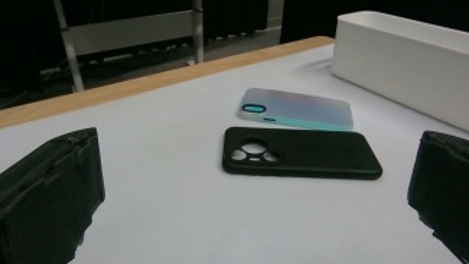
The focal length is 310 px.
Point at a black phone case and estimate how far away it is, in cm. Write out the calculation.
Location: (299, 152)
Endpoints: (224, 150), (374, 156)
Apparent size = sqrt((374 - 224)**2 + (156 - 150)**2) = 150 px
Physical size ~ 16.0 cm
Depth = focal length * physical size / apparent size = 310 * 16.0 / 150 = 33.1 cm
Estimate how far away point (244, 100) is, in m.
0.437
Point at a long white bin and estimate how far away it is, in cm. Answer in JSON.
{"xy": [437, 71], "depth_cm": 39.4}
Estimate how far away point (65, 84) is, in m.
1.897
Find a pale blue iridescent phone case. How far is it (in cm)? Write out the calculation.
Location: (297, 108)
Endpoints: (240, 102), (352, 119)
Apparent size = sqrt((352 - 240)**2 + (119 - 102)**2) = 113 px
Physical size ~ 14.8 cm
Depth = focal length * physical size / apparent size = 310 * 14.8 / 113 = 40.6 cm
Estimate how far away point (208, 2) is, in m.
2.415
